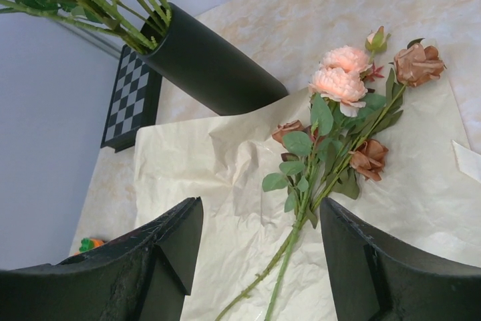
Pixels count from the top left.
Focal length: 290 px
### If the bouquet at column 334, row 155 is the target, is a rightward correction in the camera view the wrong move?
no

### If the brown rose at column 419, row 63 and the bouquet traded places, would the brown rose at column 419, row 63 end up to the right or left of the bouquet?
left

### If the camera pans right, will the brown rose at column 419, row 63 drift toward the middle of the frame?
yes

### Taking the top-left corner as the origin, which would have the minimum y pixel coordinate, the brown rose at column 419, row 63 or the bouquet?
the brown rose

